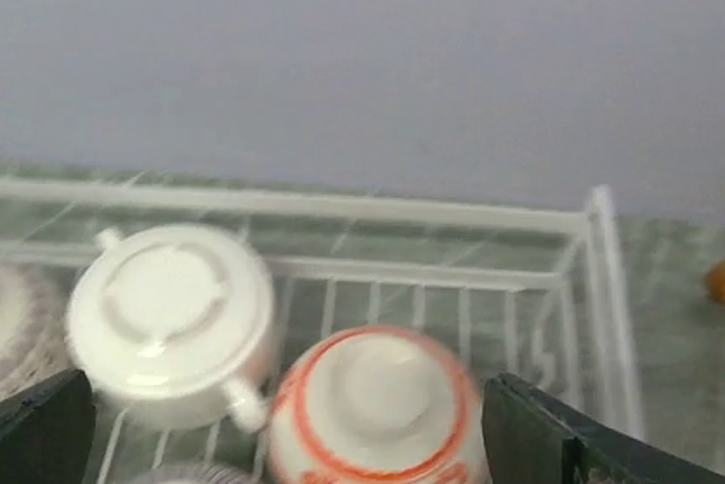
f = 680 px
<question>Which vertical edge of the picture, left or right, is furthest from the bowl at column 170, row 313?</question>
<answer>right</answer>
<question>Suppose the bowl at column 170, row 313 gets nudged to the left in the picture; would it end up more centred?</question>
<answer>no</answer>
